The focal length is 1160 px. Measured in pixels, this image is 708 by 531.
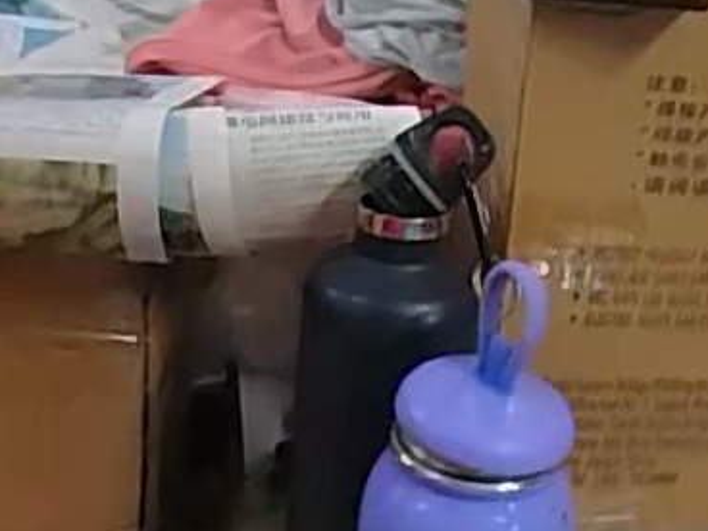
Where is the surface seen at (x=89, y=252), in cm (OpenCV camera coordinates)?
(-10.1, -0.6, 47.1)

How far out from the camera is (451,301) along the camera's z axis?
1.439 feet

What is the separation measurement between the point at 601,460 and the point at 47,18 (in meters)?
0.591

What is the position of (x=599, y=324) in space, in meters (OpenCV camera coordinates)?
(0.115, 0.028, 0.536)

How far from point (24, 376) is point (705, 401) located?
32.0 cm

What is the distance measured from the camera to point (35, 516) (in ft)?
1.915

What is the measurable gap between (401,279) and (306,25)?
0.299 m

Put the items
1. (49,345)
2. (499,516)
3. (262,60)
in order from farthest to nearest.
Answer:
1. (262,60)
2. (49,345)
3. (499,516)

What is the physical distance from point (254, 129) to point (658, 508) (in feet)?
0.924

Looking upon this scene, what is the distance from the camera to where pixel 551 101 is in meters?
0.493

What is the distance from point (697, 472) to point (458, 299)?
0.206 m

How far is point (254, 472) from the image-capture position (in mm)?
626

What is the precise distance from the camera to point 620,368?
545 millimetres

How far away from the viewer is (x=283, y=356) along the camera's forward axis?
72.0 centimetres

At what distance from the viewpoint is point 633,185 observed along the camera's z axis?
0.510 meters

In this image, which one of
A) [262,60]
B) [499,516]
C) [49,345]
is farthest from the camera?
[262,60]

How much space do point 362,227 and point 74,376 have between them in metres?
0.183

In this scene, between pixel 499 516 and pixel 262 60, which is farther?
pixel 262 60

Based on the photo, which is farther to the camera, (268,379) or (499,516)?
(268,379)

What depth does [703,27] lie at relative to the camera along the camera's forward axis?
1.587ft

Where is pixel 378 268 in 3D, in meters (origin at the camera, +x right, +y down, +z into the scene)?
(0.010, 0.001, 0.447)

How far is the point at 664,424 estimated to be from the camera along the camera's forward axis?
559mm
